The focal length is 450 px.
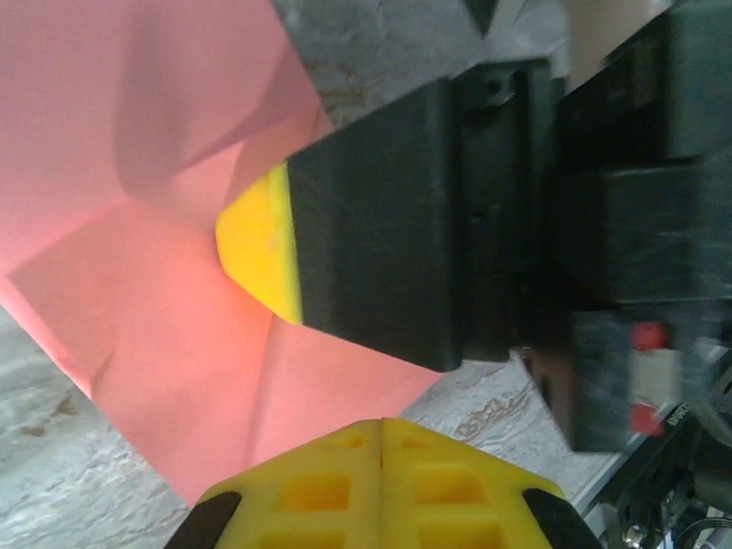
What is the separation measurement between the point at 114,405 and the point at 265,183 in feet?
0.238

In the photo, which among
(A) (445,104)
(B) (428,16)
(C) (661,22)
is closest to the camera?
(C) (661,22)

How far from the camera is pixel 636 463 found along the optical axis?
0.274m

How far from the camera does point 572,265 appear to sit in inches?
2.96

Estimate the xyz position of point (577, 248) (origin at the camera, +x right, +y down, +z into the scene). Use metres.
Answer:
(0.033, -0.004, 0.073)

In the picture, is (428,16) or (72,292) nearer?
(72,292)

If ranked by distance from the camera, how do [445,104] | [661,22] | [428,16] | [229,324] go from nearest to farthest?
[661,22]
[445,104]
[229,324]
[428,16]

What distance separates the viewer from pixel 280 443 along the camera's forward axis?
14.3 cm

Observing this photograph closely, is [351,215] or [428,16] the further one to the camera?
[428,16]

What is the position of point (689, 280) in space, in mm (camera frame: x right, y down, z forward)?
(43, 1, 61)

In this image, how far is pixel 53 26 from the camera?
0.330 ft

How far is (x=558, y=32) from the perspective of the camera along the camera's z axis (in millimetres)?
198

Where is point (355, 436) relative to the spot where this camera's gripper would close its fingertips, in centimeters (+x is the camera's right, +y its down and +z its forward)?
(-0.4, -0.6, -1.1)

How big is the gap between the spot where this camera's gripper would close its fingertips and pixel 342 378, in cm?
6.1

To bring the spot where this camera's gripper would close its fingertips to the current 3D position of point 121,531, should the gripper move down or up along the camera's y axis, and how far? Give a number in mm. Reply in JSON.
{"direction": "down", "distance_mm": 34}

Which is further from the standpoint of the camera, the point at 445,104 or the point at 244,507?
the point at 445,104

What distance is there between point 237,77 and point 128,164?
0.038m

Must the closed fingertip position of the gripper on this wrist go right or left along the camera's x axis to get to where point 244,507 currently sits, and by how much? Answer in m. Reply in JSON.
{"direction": "left", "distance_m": 0.019}

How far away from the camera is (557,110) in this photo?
89mm

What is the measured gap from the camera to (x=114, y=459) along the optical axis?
4.59 inches

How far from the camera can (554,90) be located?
0.088 meters

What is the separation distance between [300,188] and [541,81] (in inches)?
2.04

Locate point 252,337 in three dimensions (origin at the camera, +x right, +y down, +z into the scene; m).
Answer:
(-0.036, 0.019, 0.134)

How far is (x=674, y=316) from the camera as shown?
0.218ft

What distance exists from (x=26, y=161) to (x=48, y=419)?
0.061 metres

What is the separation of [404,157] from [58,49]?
84mm

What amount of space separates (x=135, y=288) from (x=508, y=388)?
0.521ft
